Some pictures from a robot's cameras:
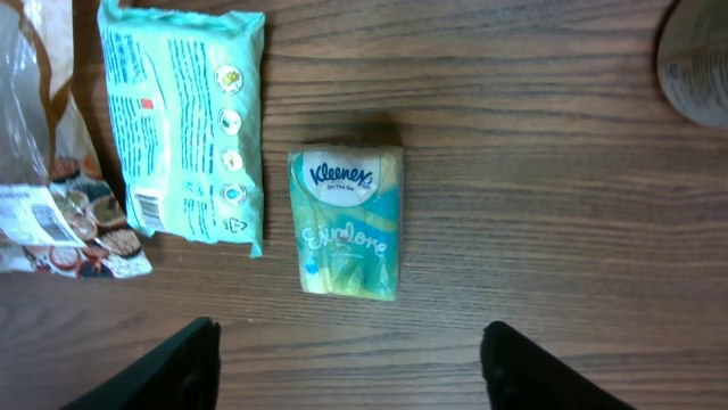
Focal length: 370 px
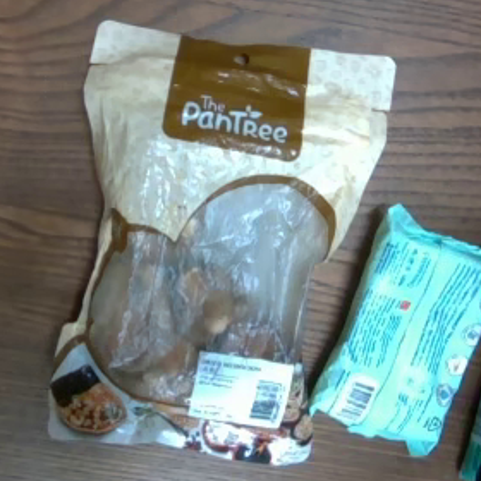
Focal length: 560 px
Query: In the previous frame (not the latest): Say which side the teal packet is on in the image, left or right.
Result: Left.
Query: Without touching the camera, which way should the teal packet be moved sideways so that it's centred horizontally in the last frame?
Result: Left.
